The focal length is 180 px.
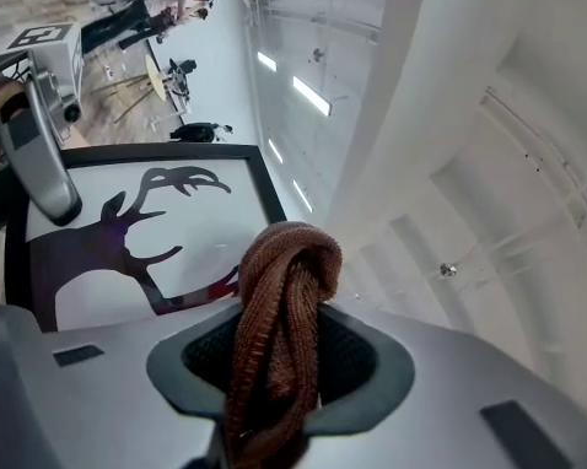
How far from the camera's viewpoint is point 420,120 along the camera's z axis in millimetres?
1075

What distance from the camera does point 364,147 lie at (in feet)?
4.017

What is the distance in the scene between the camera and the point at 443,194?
2075 millimetres

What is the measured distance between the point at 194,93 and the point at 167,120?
5.956 feet

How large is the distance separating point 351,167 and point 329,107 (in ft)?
5.283

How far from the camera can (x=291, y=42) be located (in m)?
3.133

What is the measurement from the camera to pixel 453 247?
2244mm

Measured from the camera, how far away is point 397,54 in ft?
2.002

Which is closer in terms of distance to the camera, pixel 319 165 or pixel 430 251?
pixel 430 251

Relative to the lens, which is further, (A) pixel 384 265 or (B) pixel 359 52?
(A) pixel 384 265

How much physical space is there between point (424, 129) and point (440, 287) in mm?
2743

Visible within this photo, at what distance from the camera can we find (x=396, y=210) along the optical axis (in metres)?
3.098

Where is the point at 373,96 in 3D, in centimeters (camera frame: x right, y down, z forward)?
(50.5, -81.9, 90.2)

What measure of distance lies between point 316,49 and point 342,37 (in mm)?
808

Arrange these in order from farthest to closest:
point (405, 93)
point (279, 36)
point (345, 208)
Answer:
point (279, 36), point (345, 208), point (405, 93)

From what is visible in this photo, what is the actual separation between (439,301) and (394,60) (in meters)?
3.660

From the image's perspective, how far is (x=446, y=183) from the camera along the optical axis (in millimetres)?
1973

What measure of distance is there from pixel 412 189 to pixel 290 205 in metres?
4.577

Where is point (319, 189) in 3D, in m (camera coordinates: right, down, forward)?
(0.850, -1.406, 5.766)

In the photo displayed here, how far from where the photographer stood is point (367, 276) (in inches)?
196.93

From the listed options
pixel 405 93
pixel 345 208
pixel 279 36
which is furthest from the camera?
pixel 279 36

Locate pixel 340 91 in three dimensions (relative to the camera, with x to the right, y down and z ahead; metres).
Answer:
(0.953, -2.705, 2.907)

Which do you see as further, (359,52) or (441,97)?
(359,52)
